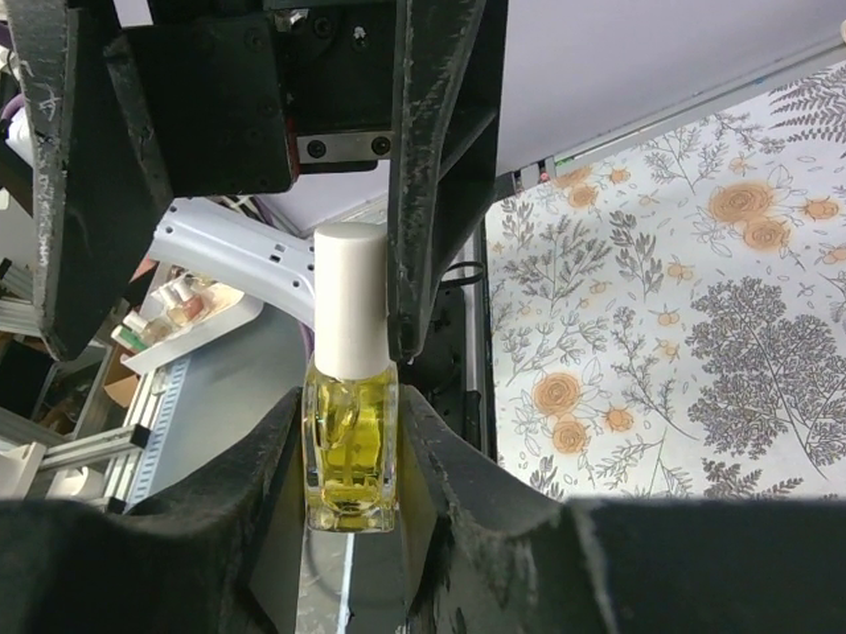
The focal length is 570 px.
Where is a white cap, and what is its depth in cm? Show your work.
Location: (352, 340)
Edge pixels: (315, 301), (385, 301)
Size in the image = 385 - 315 = 70 px
True size ≈ 1.4 cm
Distance from the camera = focal length × true size / size in the image = 570 × 1.4 / 70 = 11.4 cm
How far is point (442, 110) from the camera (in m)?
0.11
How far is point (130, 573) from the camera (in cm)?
3.9
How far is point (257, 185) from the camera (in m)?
0.18
